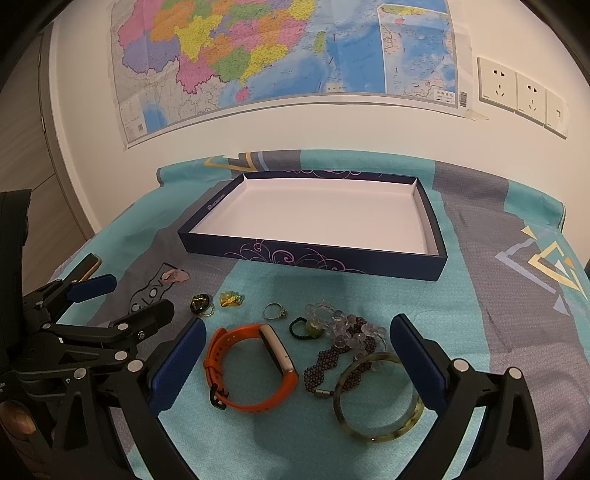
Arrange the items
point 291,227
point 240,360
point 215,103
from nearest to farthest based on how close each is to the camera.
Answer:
point 240,360, point 291,227, point 215,103

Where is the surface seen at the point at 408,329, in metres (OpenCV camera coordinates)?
(0.051, 0.033, 0.090)

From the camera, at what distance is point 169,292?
0.719ft

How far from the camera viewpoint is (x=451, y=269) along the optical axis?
0.195m

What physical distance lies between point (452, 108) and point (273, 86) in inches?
13.10

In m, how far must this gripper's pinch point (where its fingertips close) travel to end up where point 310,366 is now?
0.048

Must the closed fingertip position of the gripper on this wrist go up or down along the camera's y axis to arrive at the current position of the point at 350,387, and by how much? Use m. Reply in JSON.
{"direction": "down", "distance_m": 0.052}

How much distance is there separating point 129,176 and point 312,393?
891 millimetres

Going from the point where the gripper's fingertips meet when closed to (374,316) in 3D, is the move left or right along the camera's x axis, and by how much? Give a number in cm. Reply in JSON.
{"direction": "right", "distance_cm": 6.3}

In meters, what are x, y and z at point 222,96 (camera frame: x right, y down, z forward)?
(-0.157, -0.340, 0.379)

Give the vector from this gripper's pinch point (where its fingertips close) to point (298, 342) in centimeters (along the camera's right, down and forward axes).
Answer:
(0.1, 3.0, 3.6)

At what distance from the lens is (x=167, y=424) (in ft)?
0.369

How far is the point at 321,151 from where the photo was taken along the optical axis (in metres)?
0.394

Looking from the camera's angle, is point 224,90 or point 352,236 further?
point 224,90

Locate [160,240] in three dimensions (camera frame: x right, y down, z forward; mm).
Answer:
(-206, -22, 298)

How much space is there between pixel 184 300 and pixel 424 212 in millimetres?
298

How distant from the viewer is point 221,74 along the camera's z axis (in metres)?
0.343

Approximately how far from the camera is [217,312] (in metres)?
0.194

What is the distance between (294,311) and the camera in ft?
0.615

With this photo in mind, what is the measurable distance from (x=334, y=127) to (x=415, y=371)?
0.405 meters

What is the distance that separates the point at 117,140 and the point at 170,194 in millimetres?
448

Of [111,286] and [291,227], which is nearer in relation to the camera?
[111,286]

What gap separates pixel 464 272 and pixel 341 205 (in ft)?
0.606

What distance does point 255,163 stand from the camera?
443 mm

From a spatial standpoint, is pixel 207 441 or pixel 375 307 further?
pixel 375 307

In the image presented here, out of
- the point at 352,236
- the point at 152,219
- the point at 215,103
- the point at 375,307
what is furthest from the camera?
the point at 215,103

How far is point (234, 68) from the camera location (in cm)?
33.0
